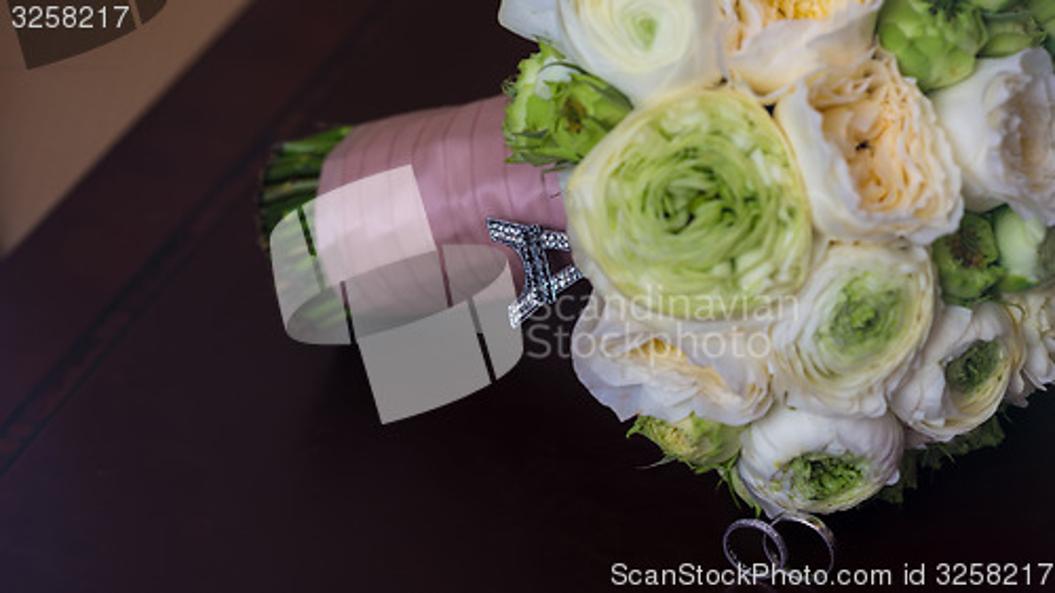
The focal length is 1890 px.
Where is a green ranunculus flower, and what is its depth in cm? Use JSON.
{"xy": [693, 209], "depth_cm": 54.3}
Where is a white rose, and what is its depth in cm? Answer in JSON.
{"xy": [659, 370], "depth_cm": 58.8}
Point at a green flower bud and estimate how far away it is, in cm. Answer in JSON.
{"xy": [558, 110], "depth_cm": 58.1}
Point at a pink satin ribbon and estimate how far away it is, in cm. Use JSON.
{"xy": [446, 176], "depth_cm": 73.5}
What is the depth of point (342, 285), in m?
0.765
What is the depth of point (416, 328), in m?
0.750
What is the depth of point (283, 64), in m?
0.921
